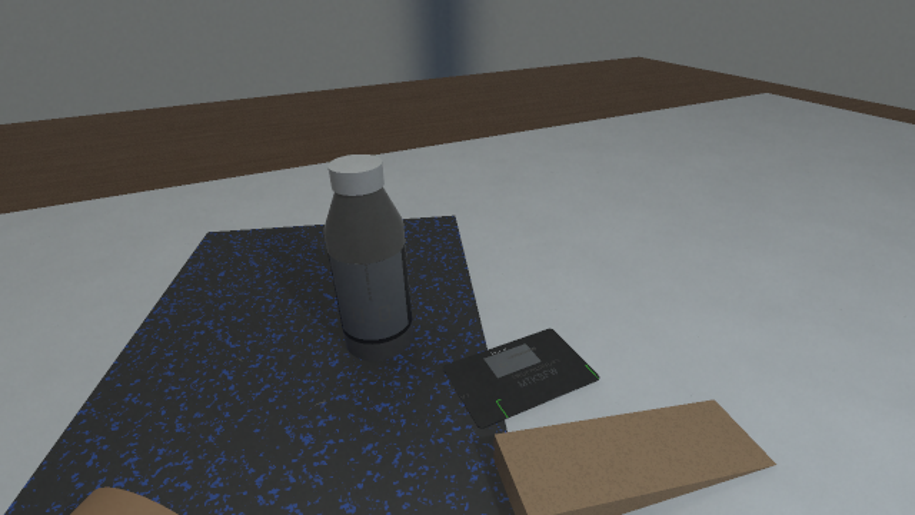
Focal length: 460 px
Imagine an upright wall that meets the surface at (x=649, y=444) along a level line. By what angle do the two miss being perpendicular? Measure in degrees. 8°
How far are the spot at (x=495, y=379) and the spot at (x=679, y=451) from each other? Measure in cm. 10.7 cm
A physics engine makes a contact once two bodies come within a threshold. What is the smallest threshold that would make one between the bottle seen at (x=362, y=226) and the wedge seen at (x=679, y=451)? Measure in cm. 9.8 cm
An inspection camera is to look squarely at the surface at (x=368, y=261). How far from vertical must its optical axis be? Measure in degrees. 89°
